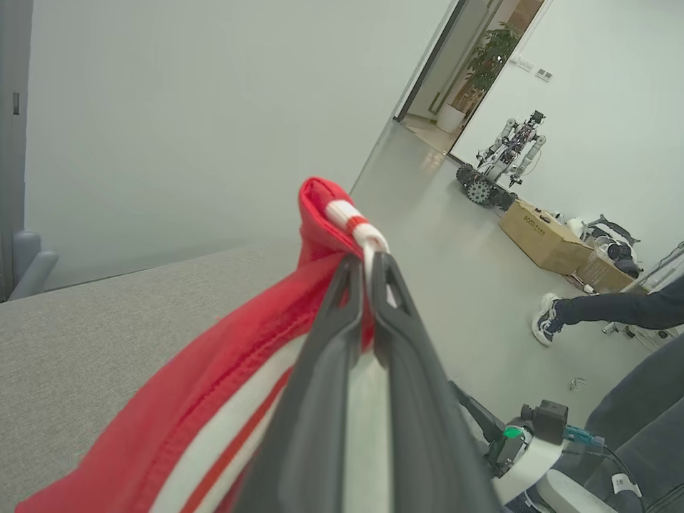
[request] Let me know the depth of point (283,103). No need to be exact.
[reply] ~3 ft.
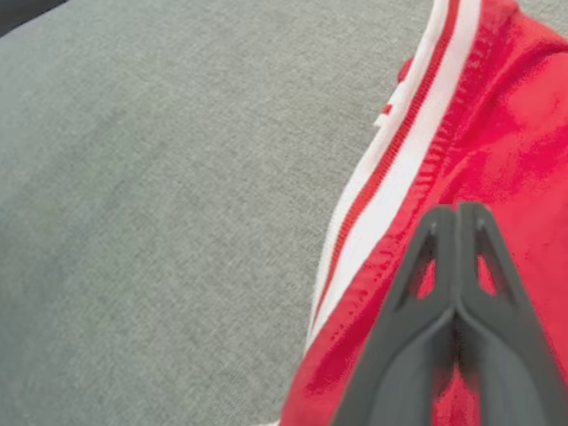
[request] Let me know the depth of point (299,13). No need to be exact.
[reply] ~1 ft.
